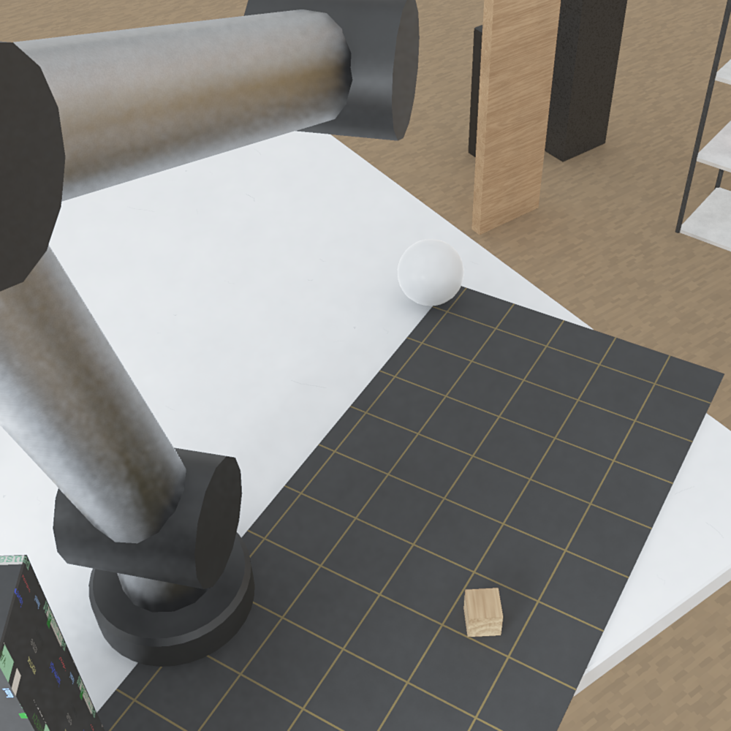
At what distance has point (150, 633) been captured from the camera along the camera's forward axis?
27.69 inches

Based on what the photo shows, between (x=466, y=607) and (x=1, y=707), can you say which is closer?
(x=1, y=707)

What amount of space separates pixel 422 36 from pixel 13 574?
3341 mm

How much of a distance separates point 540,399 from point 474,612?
254 mm

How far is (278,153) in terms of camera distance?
4.057ft

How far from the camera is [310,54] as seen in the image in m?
0.573

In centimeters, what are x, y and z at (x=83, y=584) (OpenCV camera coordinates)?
(-22.1, 17.2, 78.0)

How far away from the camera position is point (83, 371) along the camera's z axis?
1.602 ft

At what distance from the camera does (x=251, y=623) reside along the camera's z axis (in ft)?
2.451

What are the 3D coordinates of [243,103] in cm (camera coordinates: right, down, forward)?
(-6.3, -13.7, 51.7)

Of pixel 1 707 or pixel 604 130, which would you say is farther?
pixel 604 130

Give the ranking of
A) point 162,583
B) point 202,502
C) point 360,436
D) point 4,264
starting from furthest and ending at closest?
point 360,436 > point 162,583 > point 202,502 > point 4,264

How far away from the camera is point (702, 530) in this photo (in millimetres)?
800

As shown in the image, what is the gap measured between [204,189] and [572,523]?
621 millimetres

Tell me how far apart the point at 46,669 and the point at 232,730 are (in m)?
0.267

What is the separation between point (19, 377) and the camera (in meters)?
0.459

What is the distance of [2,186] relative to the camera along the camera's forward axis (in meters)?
0.369
